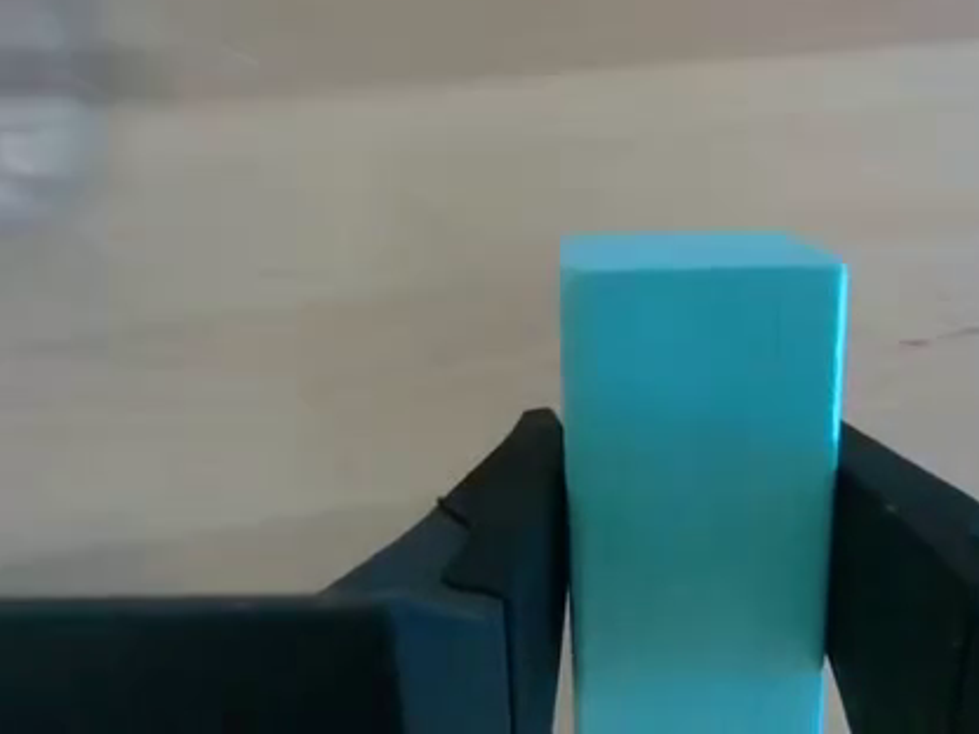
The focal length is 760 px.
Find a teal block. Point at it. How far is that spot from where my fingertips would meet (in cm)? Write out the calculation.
Where the fingertips would meet: at (675, 453), depth ≈ 11.0 cm
Teal block: at (704, 314), depth ≈ 8.1 cm
Forward = object depth - fingertip depth = 8.1 - 11.0 = -2.9 cm
Right of the fingertips ≈ 0.0 cm
Down from the fingertips ≈ -2.0 cm
Total distance = √(forward² + right² + down²) = √((-2.9)² + 0.0² + (-2.0)²) = 3.5 cm
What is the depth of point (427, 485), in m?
0.19
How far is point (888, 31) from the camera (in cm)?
19.7
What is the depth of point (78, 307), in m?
0.17
